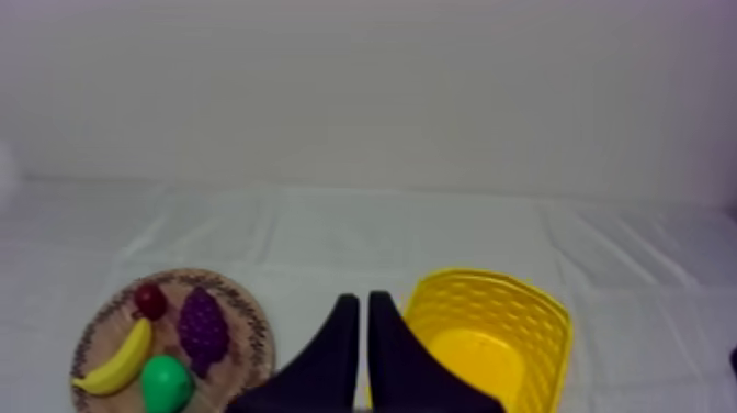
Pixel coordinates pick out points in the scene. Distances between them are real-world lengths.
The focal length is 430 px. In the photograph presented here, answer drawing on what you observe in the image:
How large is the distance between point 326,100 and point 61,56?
52.8 cm

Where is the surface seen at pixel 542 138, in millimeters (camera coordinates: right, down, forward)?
(264, -113, 655)

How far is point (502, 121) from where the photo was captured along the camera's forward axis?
64.2 cm

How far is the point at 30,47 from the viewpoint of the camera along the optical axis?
0.58 metres

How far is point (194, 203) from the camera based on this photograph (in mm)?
710

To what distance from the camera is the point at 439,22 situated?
1.824 feet

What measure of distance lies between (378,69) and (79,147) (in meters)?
0.64

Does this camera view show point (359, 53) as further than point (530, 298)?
Yes

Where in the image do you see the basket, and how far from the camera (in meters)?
[516,290], 0.464 meters

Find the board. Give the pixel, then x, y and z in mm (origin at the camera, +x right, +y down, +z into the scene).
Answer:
[88,341], at (-424, 192, 491)

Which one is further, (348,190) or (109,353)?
(348,190)

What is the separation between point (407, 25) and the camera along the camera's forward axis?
56.3 centimetres

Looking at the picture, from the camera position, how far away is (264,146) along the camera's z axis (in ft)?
2.30

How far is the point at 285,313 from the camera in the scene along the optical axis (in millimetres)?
549

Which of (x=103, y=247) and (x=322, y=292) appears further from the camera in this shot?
(x=103, y=247)

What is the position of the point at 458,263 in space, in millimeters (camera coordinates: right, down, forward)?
(114, 80, 613)

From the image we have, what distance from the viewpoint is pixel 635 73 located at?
22.21 inches

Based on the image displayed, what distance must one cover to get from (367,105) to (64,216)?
25.33 inches

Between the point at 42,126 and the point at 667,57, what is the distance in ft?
3.93
